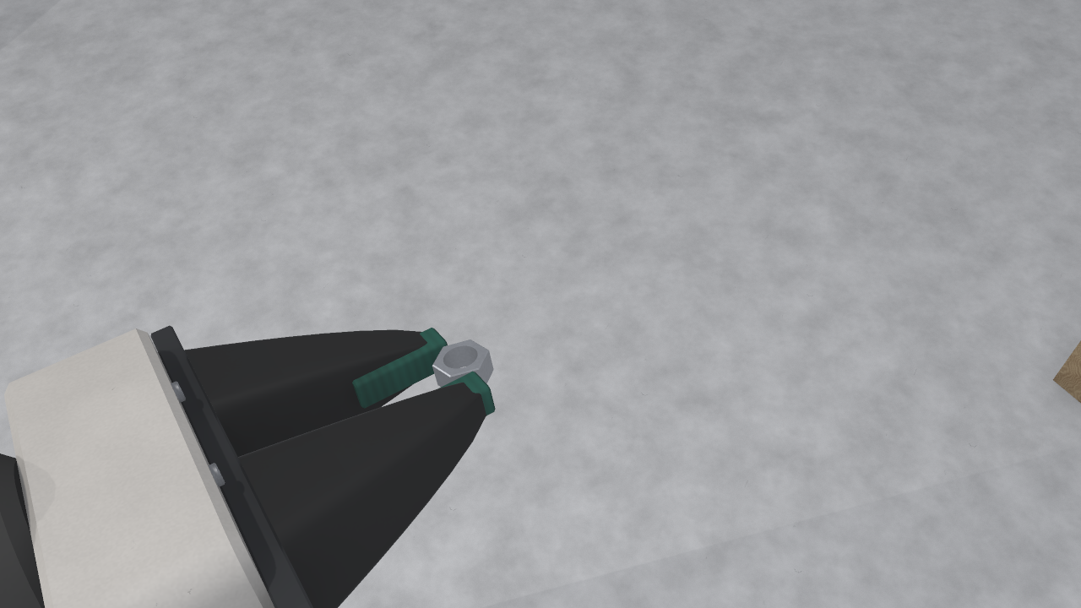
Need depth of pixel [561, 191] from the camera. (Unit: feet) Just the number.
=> 5.4
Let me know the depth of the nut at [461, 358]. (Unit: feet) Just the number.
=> 0.8
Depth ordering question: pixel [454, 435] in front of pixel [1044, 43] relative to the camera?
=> yes
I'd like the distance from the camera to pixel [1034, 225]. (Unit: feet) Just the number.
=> 5.1
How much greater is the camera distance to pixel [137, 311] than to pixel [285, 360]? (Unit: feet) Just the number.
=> 4.2
